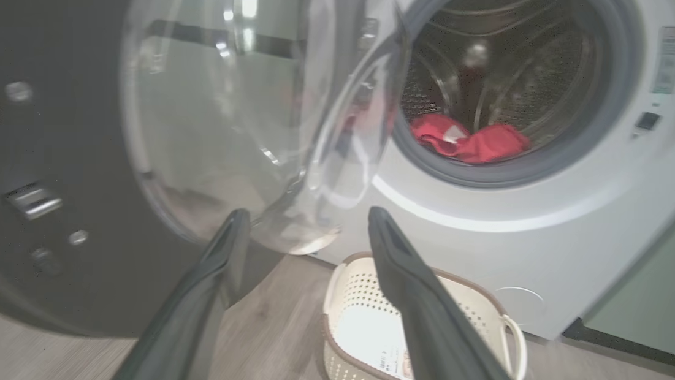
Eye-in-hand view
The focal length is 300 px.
depth check: the cream basket at (349, 311) vs the white washing machine at (539, 226), which is farther
=> the cream basket
For this image, determine the depth of the spot at pixel (568, 379). No need to be exact.
=> 62 centimetres
Is the spot at pixel (493, 317) further away from the camera than the spot at pixel (316, 262)? Write 1 for yes and 0 for no.
=> 0
Estimate depth: the spot at pixel (534, 146). No need to be exact.
=> 54 centimetres
Tell me the distance from the camera to the spot at pixel (636, 277). No need to be exact.
=> 55 centimetres
